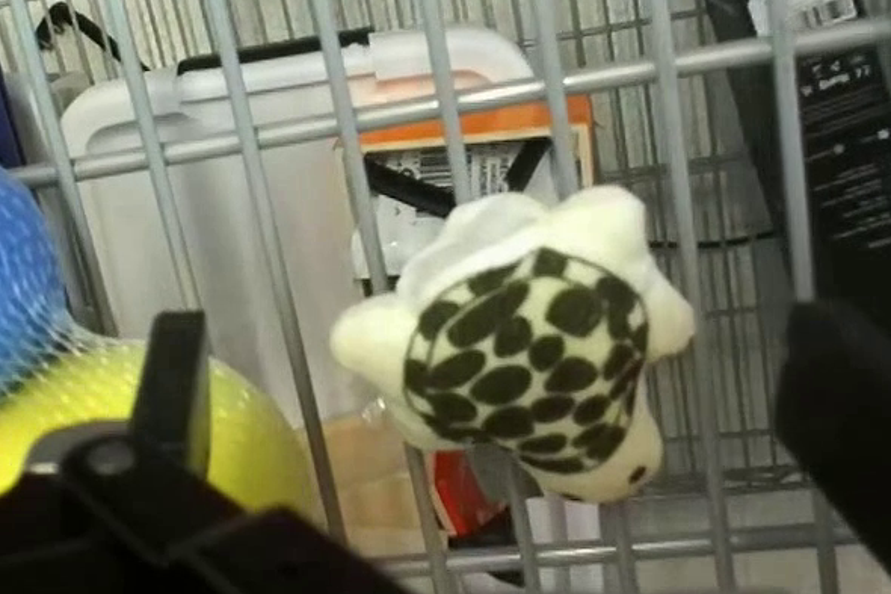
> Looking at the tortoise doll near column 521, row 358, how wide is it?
6.2 cm
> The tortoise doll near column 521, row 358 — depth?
19.2 cm
